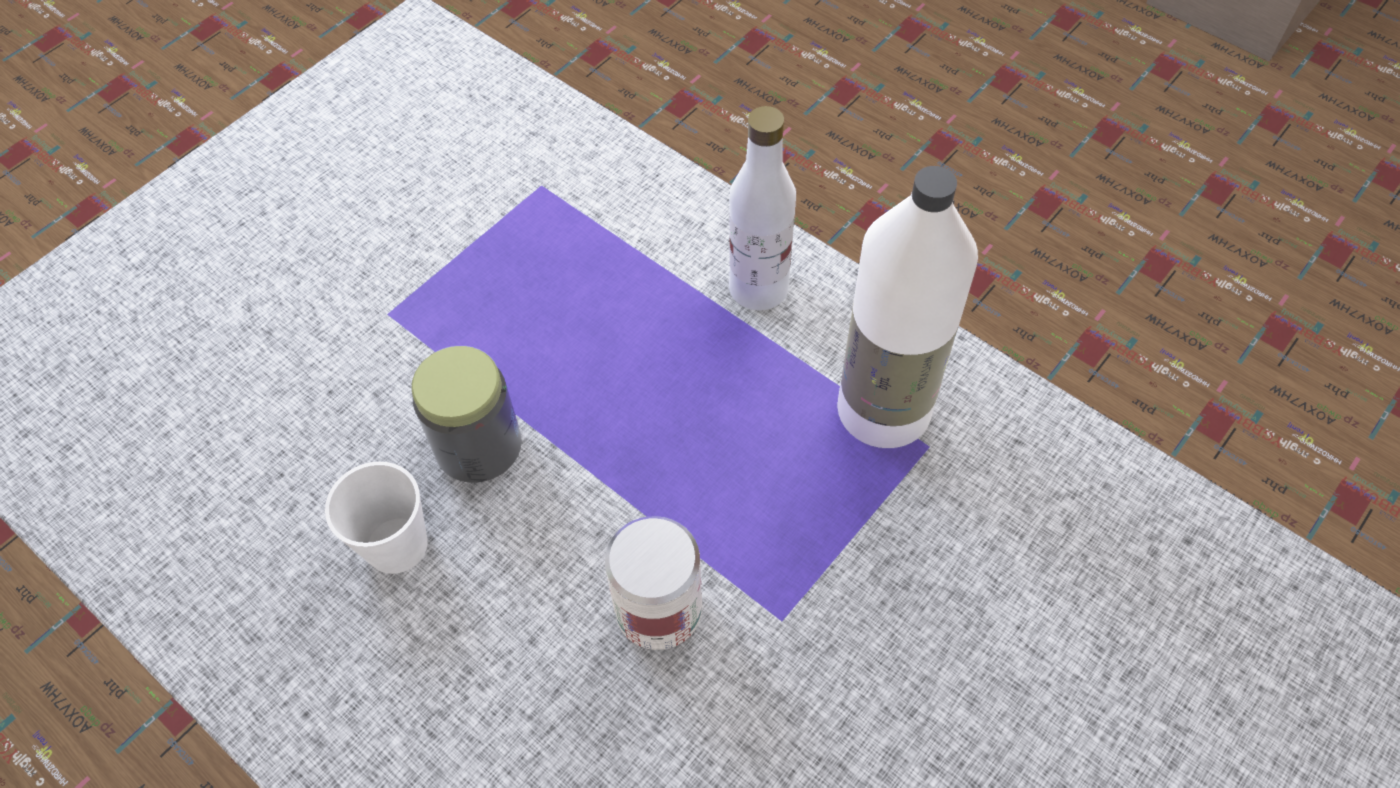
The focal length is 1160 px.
<question>Need depth of pixel 315,50 from the camera.</question>
<answer>247.7 centimetres.</answer>
<question>Which lies at the greater depth: the bottle at pixel 906,313 or pixel 722,479?</question>
<answer>Pixel 722,479.</answer>
<question>Estimate the distance between the camera and the jar at pixel 466,413.</question>
<answer>96.2 centimetres.</answer>
<question>Can you tell how far the cup at pixel 379,515 is from the camera?</question>
<answer>102.3 centimetres.</answer>
<question>How far away does pixel 590,566 sit from the point where this was shot?</question>
<answer>101.2 centimetres.</answer>
<question>Find the distance between pixel 480,418 and the camera.</question>
<answer>97.4 centimetres.</answer>
<question>What's the depth of pixel 922,374 in this frame?</question>
<answer>96.5 centimetres.</answer>
<question>From this vantage point, how far off is pixel 290,461?</question>
<answer>107.2 centimetres.</answer>
